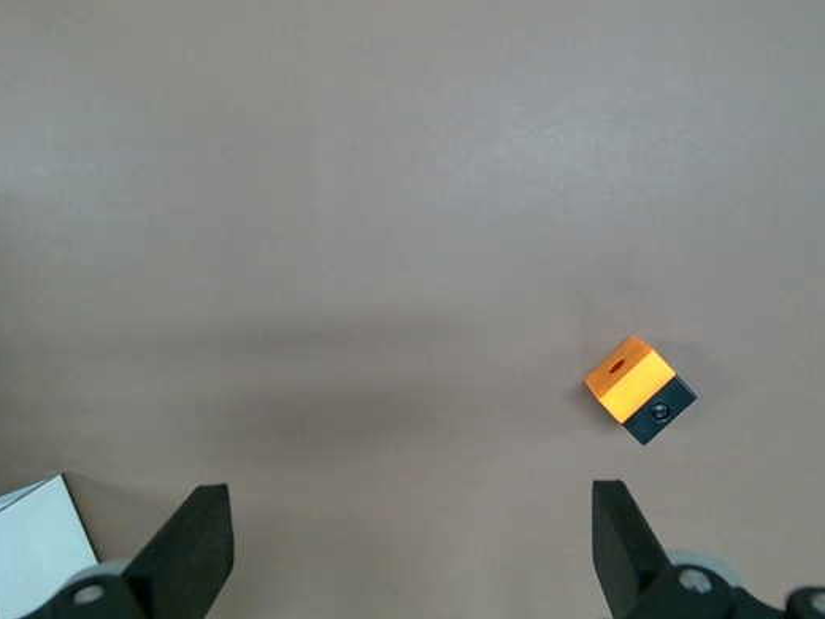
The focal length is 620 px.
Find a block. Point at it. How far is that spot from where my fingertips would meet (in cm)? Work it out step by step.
Where the fingertips would meet: pixel (412, 491), depth ≈ 16.4 cm
Block: pixel (641, 391), depth ≈ 58.4 cm
Forward = object depth − fingertip depth = 58.4 − 16.4 = 42.0 cm
Right of the fingertips ≈ 19.1 cm
Down from the fingertips ≈ 5.8 cm
Distance = √(forward² + right² + down²) = √(42.0² + 19.1² + 5.8²) = 46.5 cm
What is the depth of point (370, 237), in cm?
65.2
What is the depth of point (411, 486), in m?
0.675
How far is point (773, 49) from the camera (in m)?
0.626
